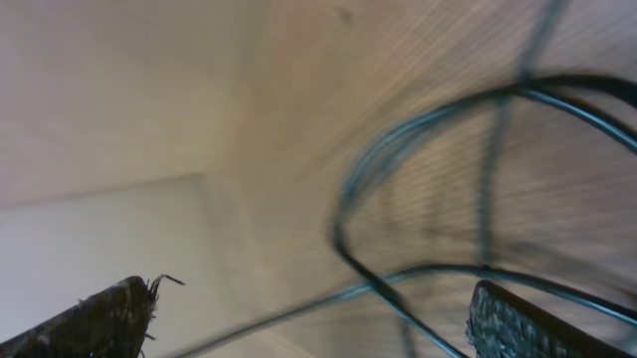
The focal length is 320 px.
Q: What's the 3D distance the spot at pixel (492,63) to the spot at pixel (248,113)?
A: about 34.0 cm
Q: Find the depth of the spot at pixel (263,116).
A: about 38.7 cm
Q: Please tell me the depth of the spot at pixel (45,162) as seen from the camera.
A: about 55.3 cm
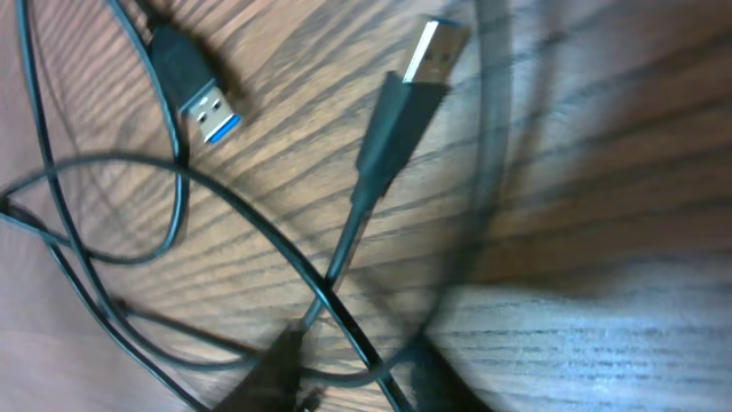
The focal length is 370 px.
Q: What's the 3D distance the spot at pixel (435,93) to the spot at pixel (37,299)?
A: about 42.0 cm
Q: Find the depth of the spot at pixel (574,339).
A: about 9.4 cm
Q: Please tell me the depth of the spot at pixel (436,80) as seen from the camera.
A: about 8.7 cm
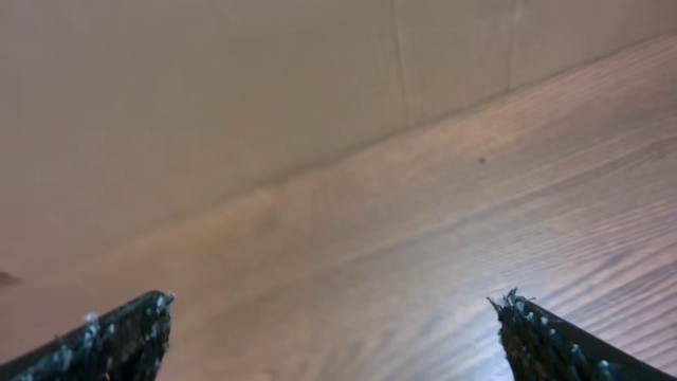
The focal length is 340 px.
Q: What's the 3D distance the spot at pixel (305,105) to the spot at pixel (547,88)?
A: about 34.4 cm
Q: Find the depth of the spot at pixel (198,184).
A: about 49.6 cm
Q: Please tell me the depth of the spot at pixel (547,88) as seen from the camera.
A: about 48.4 cm
